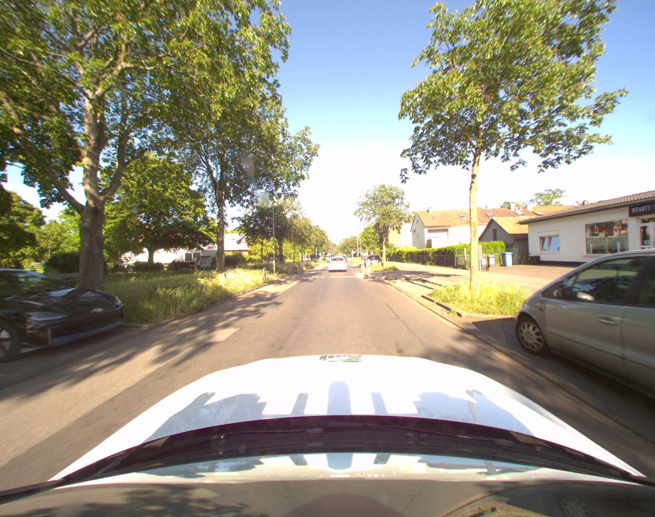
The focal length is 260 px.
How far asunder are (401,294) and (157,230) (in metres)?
23.1

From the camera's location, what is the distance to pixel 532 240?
766 inches

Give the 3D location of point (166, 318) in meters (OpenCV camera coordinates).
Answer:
(-4.18, 1.54, 7.08)

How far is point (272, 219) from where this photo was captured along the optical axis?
25.8 metres

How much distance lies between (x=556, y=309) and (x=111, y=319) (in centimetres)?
772

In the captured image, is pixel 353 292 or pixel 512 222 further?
pixel 512 222

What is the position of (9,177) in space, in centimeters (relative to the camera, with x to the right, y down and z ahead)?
(-1219, -309, 1059)

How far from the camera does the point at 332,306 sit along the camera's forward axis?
8069 mm

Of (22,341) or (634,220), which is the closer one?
(22,341)

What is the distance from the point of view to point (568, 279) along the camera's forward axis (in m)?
3.29

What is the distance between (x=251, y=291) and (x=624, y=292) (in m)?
12.4

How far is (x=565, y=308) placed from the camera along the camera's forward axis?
127 inches

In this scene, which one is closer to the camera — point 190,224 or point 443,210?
point 190,224

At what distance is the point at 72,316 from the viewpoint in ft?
16.3

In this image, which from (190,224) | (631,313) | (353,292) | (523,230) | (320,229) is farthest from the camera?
(320,229)

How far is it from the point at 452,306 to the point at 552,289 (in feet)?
12.8

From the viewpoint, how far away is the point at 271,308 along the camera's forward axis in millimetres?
8107

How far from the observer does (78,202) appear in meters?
8.46

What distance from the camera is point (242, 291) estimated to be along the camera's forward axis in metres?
12.3

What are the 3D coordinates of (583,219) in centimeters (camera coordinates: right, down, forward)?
(1533, -231, 1524)

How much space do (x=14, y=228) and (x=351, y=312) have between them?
53.5ft

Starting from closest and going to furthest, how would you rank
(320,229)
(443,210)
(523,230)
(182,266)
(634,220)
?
(634,220), (523,230), (182,266), (443,210), (320,229)

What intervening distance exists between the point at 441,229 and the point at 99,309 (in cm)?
4648
